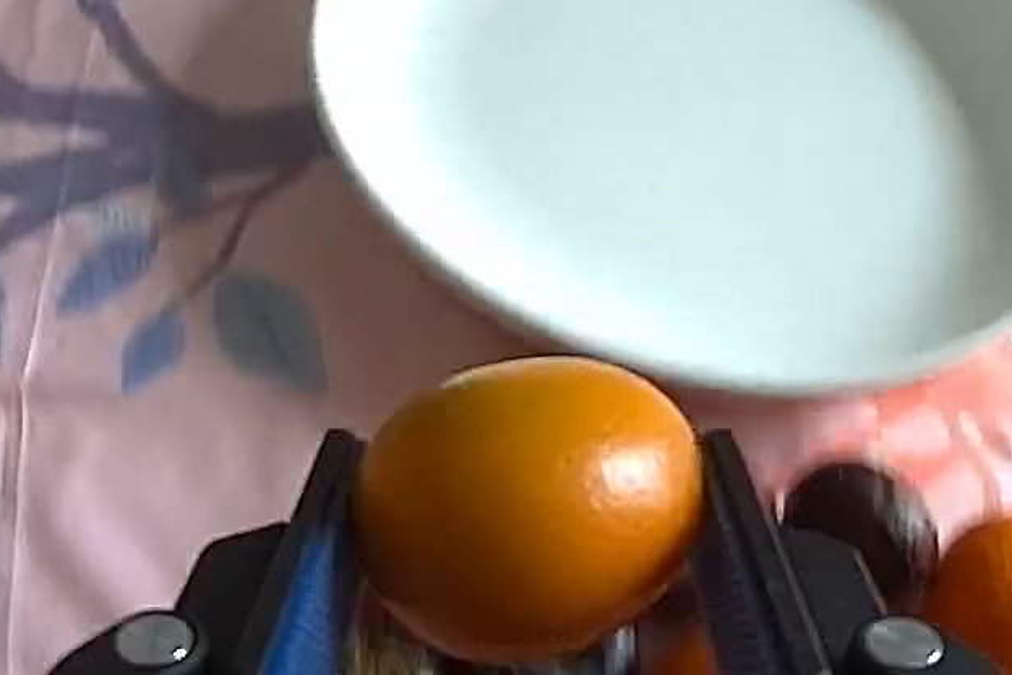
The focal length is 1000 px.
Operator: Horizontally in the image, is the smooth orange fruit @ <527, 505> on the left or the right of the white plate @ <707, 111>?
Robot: left
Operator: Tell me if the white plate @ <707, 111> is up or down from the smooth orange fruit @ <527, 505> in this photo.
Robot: up
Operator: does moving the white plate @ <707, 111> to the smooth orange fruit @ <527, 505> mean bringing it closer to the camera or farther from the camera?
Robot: closer
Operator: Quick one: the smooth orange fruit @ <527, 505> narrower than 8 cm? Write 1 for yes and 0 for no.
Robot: 1
